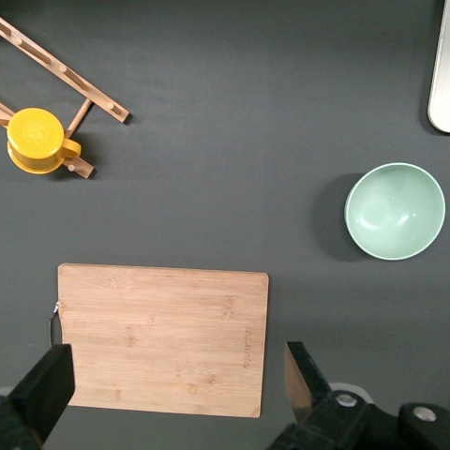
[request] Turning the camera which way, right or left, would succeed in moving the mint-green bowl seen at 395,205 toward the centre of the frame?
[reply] Right
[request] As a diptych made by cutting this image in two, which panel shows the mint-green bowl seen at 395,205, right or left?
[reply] Right
